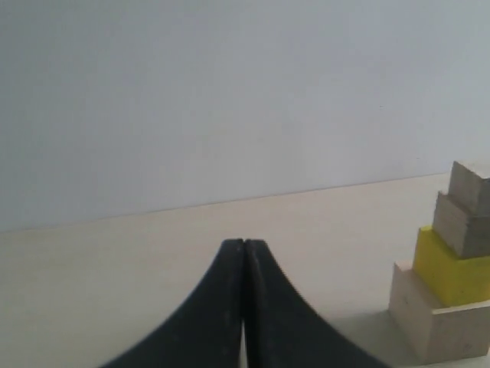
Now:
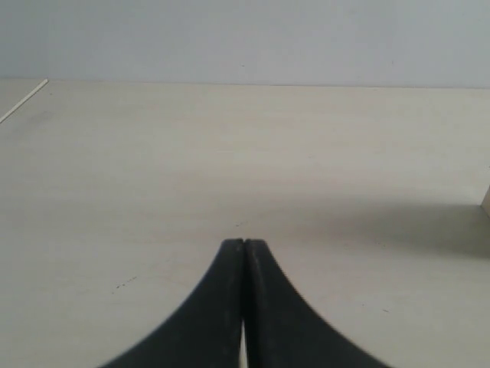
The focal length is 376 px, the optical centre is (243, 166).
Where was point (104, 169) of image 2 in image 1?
[50, 337]
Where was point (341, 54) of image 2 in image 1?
[258, 172]
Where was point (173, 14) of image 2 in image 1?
[104, 161]
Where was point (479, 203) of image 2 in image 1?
[386, 307]
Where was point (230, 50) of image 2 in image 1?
[161, 182]
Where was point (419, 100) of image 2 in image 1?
[330, 202]
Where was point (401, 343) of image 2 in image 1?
out of view
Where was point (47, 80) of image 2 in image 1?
out of view
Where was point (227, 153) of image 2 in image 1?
[168, 294]
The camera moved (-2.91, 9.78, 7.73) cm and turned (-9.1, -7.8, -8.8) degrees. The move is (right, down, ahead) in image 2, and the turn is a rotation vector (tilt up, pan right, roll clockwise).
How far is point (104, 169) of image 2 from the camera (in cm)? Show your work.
In image 1: (50, 337)
Lens distortion: small
Corrected for the turn = (50, 337) rotated by (9.1, 7.8, 8.8) degrees = (102, 238)
Parallax in y = 238 - 169 = 69 px
Pixels from centre = 238 - 166 = 72 px
Depth = (focal length * move down - pixels from centre * move ahead) / parallax = (376 * 9.78 - 72 * 7.73) / 69 = (3677.28 - 556.56) / 69 = 3120.72 / 69 = 45.2 cm
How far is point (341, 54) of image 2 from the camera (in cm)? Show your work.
In image 1: (258, 172)
Lens distortion: small
Corrected for the turn = (258, 172) rotated by (9.1, 7.8, 8.8) degrees = (314, 118)
Parallax in y = 118 - 54 = 64 px
Pixels from centre = 118 - 166 = -48 px
Depth = (focal length * move down - pixels from centre * move ahead) / parallax = (376 * 9.78 - (-48) * 7.73) / 64 = (3677.28 - (-371.04)) / 64 = 4048.32 / 64 = 63.3 cm
